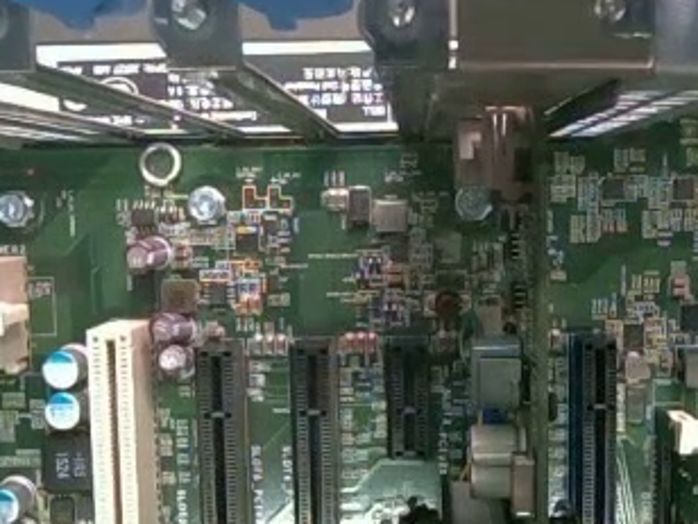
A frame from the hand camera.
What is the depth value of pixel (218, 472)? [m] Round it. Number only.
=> 0.20
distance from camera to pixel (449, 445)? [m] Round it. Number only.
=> 0.20
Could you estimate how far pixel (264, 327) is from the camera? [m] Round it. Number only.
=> 0.20
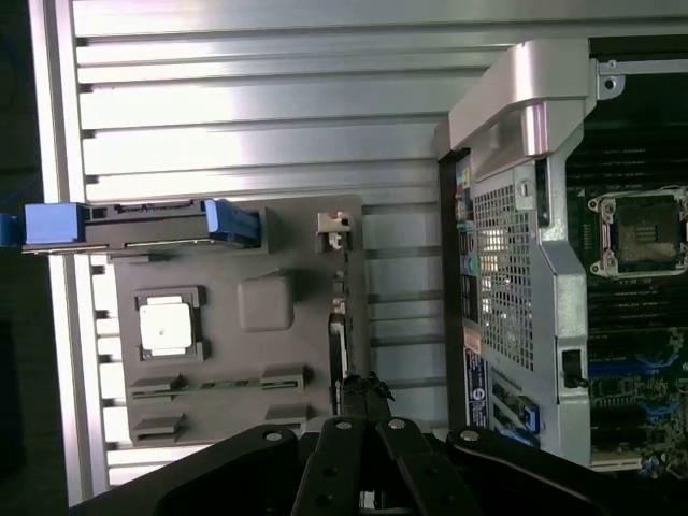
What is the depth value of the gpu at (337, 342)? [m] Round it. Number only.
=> 0.30
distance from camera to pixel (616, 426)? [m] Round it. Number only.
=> 0.37
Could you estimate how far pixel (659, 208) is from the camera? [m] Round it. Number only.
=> 0.37
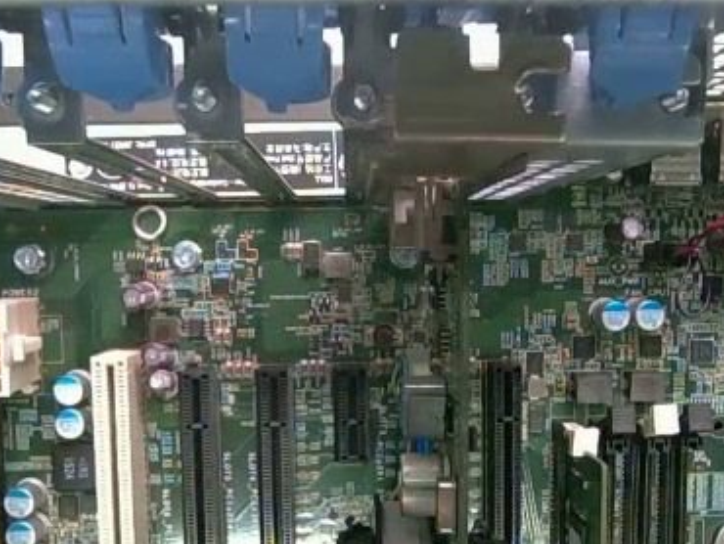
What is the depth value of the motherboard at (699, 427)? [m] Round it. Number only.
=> 0.20
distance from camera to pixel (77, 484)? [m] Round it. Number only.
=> 0.20
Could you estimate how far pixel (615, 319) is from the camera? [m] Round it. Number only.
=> 0.20
